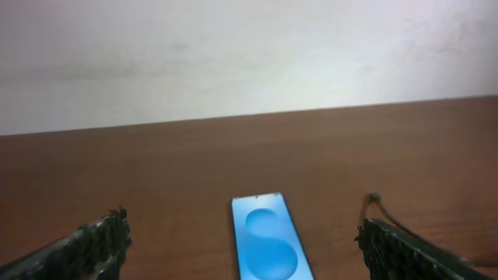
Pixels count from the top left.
To aim at the phone at pixel (270,252), must I shift up or down in what my camera sees?
Answer: down
How far must the jaws travel forward to reach the level of the phone at pixel (270,252)? Round it.
Answer: 13 centimetres
To center the gripper on the phone at pixel (270,252), go left or right?
Answer: right
